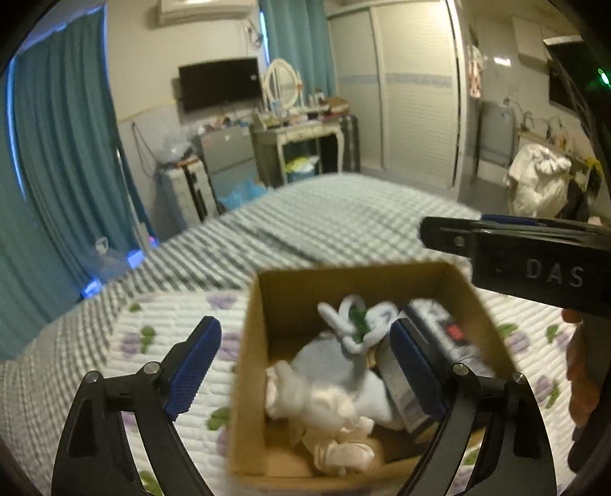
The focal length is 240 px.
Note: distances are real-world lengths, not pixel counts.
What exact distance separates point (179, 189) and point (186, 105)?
2.445 ft

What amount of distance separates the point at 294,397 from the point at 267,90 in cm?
229.5

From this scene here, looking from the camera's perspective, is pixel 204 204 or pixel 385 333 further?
pixel 204 204

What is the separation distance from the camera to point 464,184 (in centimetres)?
188.2

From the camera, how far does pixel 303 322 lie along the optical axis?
0.840 ft

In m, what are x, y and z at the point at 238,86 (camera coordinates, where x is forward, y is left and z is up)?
(1.588, 0.551, 1.463)

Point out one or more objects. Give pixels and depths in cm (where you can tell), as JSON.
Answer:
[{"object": "checked bed", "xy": [336, 221], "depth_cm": 46.0}, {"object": "patterned tissue pack", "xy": [451, 336], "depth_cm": 16.1}, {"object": "white knotted rope toy", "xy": [355, 324]}, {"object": "cardboard box", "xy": [264, 313]}, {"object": "quilted floral mat", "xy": [168, 328], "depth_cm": 27.2}]

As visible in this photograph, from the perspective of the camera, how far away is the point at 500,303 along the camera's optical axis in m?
0.267

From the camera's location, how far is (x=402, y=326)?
96 mm

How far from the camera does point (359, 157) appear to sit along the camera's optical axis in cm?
236.5

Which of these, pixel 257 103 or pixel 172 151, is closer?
pixel 172 151

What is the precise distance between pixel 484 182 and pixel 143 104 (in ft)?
12.161

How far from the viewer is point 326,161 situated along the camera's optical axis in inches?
93.30

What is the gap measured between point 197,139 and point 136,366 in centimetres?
160.6

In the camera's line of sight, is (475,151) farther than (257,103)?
Yes

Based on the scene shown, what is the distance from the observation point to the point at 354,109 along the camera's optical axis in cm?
219.9

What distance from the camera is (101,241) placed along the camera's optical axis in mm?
1096

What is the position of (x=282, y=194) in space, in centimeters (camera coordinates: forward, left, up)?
(58.4, 5.1, 15.9)
